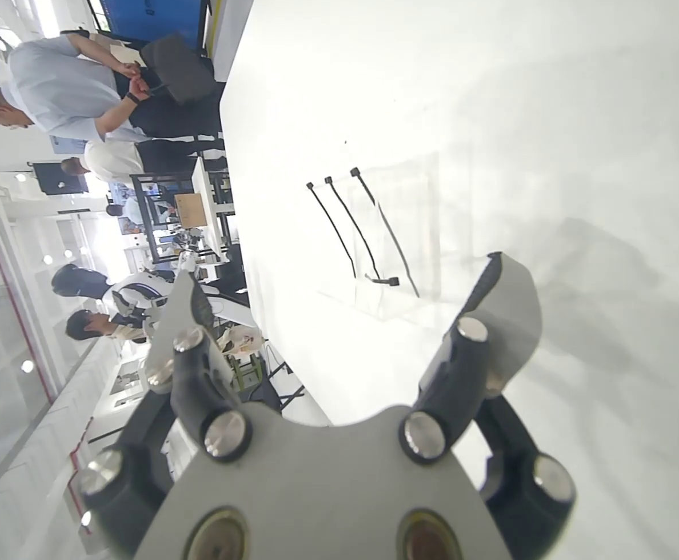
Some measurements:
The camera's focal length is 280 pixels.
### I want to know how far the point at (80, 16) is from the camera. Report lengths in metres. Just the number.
2.647

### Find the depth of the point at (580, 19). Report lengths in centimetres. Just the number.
8.7

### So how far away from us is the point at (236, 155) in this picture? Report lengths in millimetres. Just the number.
522

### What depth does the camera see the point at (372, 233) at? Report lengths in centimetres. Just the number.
21.7

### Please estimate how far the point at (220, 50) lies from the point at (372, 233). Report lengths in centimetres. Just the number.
312.7

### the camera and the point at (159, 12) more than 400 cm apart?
Nope

